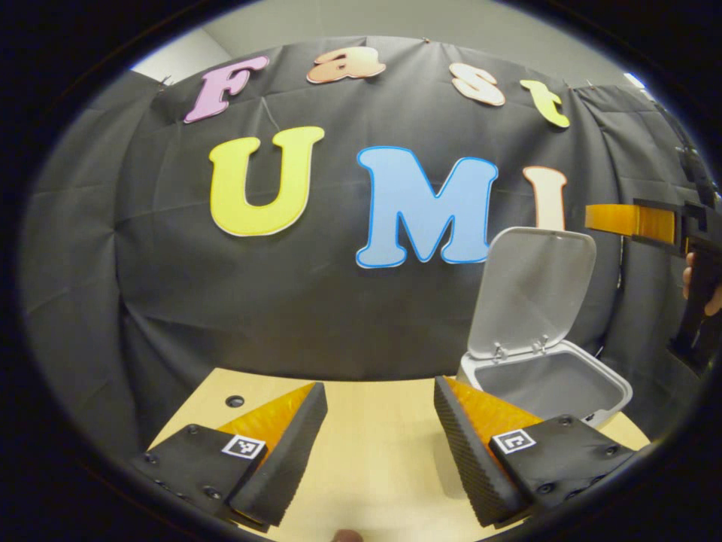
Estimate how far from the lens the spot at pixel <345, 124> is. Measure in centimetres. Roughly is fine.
Estimated at 53 centimetres.

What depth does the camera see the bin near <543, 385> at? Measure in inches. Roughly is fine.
Maybe 11 inches.

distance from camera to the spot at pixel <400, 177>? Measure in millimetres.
The camera is 554 millimetres from the spot at pixel <400, 177>.

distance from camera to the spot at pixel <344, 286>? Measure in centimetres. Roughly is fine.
Its depth is about 60 centimetres.

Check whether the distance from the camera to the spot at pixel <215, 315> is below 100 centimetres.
yes

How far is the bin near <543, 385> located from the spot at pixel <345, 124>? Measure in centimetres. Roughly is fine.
Approximately 80 centimetres.

